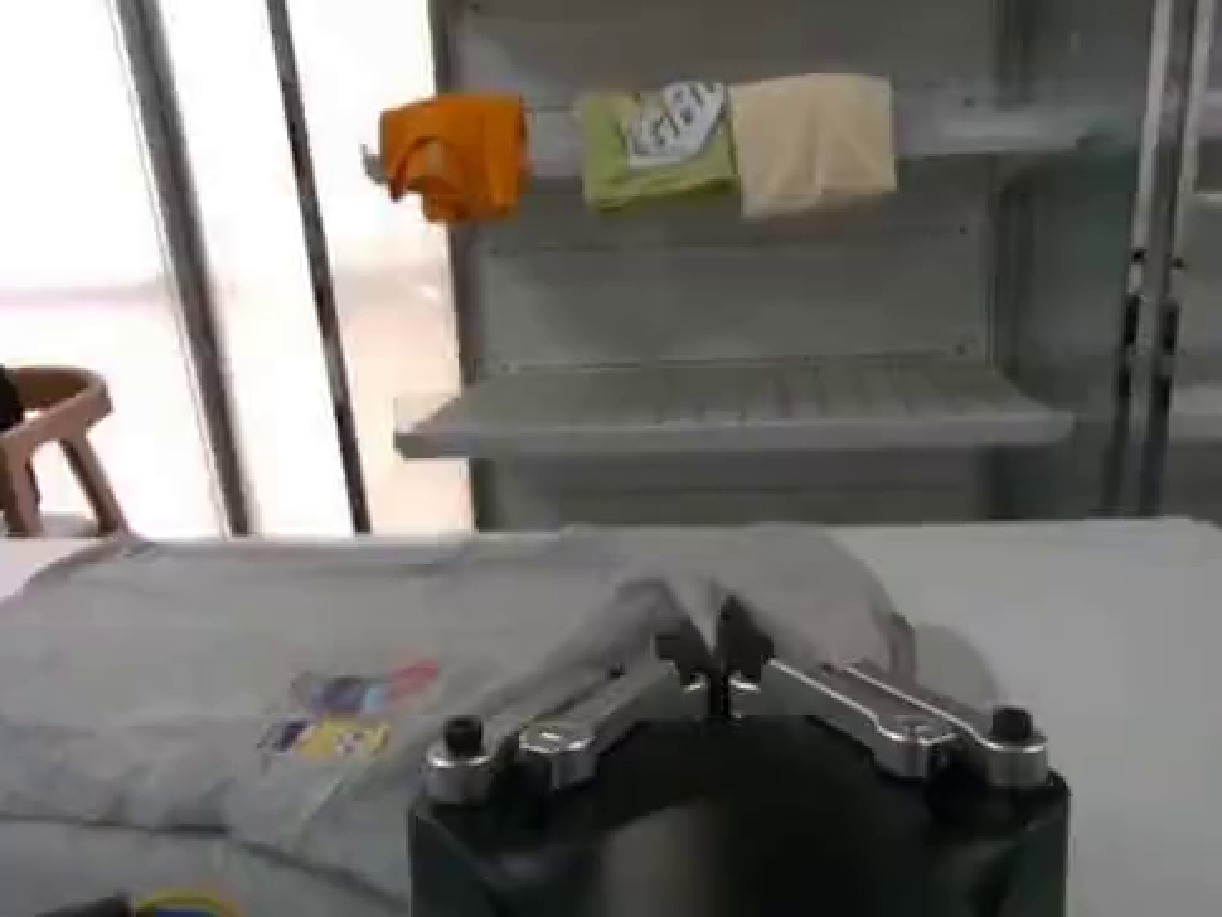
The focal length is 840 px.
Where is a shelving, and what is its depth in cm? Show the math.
Position in the image: (890, 404)
Edges: (434, 413), (1033, 400)
Size in pixels = √((1033 − 434)² + (413 − 400)²) = 599 px
Actual size ≈ 87.4 cm
Depth = focal length × actual size / size in pixels = 840 × 87.4 / 599 = 122.6 cm
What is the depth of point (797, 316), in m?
1.432
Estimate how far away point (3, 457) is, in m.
1.332
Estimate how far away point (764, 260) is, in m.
1.412
